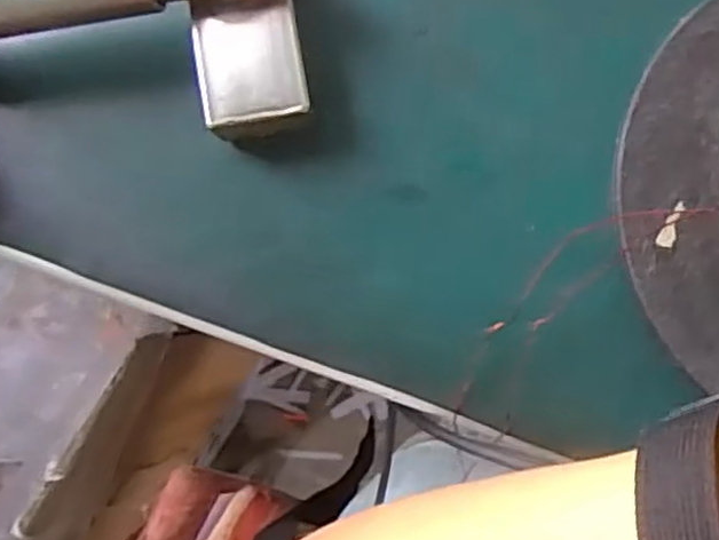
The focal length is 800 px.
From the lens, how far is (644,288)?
29.2cm

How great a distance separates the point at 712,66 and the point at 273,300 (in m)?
0.196

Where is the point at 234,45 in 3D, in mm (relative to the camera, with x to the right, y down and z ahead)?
(-44, -85, 305)

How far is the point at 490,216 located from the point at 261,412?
0.779m

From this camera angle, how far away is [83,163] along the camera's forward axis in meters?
0.340

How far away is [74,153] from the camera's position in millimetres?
342

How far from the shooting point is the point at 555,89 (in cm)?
31.2

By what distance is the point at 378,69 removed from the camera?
1.049 feet

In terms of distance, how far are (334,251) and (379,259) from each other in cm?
1.8

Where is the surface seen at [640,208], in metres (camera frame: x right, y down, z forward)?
(0.108, -0.024, 0.293)

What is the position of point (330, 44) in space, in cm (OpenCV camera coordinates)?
(-1.0, -9.2, 32.3)

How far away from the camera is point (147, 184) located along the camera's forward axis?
336mm

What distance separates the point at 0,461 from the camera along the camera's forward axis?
857 millimetres

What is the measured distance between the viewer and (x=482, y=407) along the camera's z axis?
1.008 feet

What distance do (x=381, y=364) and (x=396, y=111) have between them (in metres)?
0.099

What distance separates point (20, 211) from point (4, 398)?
562 mm

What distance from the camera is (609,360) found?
297 mm
